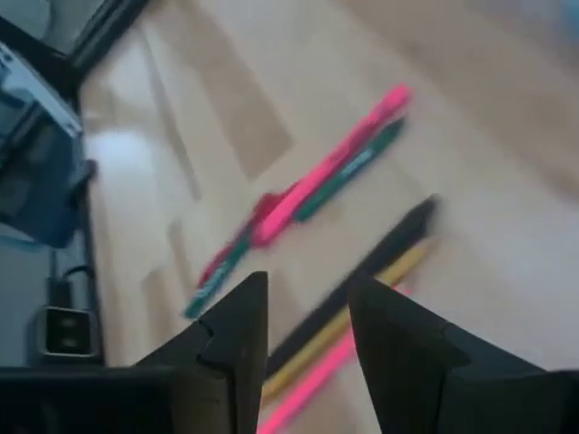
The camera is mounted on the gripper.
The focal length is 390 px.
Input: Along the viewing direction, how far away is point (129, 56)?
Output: 51.5 cm
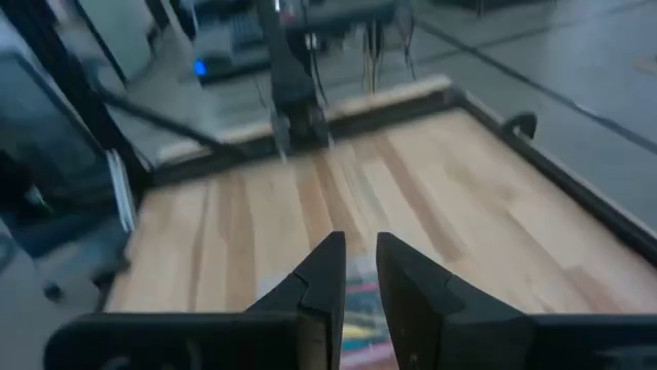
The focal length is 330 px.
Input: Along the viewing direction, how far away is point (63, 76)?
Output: 54.0 cm
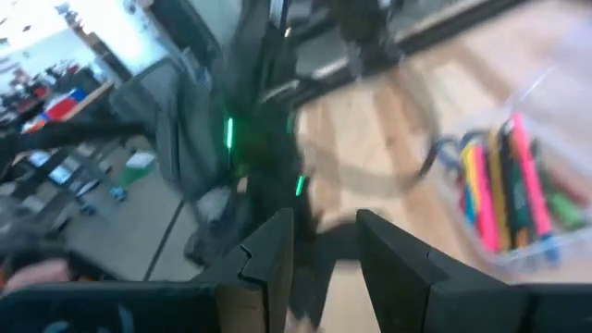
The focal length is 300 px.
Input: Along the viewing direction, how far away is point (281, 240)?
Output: 7.9 cm
